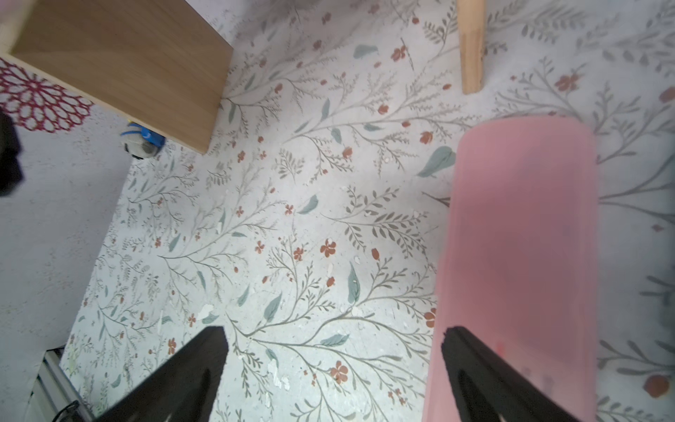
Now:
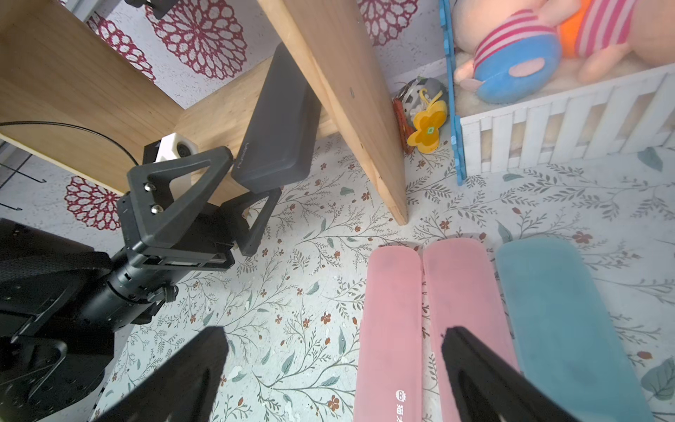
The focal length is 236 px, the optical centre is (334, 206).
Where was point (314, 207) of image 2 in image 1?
[311, 84]
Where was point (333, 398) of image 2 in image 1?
[339, 365]
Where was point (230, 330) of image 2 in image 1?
[199, 258]
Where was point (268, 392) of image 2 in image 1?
[246, 343]
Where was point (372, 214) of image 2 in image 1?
[411, 82]
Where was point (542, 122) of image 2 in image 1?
out of view
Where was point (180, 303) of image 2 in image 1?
[144, 224]
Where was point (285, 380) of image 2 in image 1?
[269, 330]
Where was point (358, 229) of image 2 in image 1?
[384, 110]
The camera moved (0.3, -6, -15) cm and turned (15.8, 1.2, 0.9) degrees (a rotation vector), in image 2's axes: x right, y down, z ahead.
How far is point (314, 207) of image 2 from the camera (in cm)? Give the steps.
Same point in image 1: (311, 84)
Lens distortion: small, but non-square pixels can throw off triangulation
Depth ≈ 48.0 cm
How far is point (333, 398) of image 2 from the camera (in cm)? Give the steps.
Same point in image 1: (339, 365)
Lens distortion: small, but non-square pixels can throw off triangulation
Depth ≈ 30.5 cm
